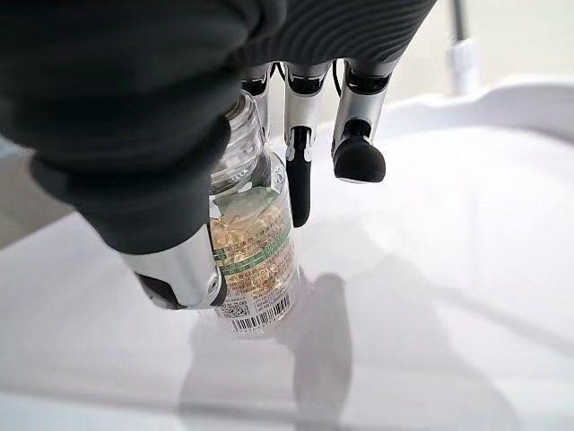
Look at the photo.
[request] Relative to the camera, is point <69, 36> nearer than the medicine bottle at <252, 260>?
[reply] yep
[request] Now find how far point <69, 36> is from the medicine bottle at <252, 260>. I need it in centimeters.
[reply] 9
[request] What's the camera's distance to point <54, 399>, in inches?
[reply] 6
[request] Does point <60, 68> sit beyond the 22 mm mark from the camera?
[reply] yep
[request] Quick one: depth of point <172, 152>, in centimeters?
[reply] 6
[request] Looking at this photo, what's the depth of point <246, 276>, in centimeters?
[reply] 12
